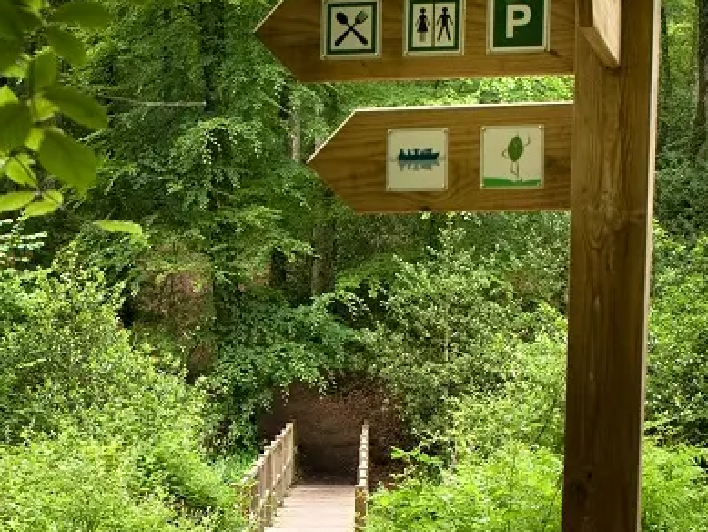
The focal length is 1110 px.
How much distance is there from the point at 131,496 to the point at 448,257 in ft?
25.7

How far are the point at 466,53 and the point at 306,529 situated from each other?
36.6 feet

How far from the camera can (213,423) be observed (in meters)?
15.2

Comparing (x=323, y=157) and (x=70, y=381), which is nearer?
(x=323, y=157)

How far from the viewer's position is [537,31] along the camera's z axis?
2.61 meters

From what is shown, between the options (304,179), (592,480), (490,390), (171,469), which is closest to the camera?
(592,480)

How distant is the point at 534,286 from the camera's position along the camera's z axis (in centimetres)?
1665

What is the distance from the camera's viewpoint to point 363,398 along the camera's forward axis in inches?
739

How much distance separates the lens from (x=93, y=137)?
16.5 m

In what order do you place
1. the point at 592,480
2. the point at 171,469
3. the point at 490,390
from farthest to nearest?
1. the point at 490,390
2. the point at 171,469
3. the point at 592,480

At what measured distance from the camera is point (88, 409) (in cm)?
1129

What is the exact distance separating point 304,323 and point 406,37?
14.7 meters

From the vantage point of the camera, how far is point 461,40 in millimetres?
2648

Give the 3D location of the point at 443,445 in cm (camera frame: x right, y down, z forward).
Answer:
(116, 237, 1483)

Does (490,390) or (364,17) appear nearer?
(364,17)

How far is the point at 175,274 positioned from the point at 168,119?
8.30 feet

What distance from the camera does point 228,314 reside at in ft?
56.3

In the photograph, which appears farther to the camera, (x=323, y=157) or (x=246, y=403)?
(x=246, y=403)

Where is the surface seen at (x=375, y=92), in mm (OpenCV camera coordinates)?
(311, -2615, 16905)

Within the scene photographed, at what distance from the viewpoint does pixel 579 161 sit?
256 centimetres

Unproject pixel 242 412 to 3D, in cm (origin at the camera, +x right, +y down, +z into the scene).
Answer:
(-166, 219, 1642)

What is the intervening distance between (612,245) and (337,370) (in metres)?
16.2

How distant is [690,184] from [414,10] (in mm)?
14880
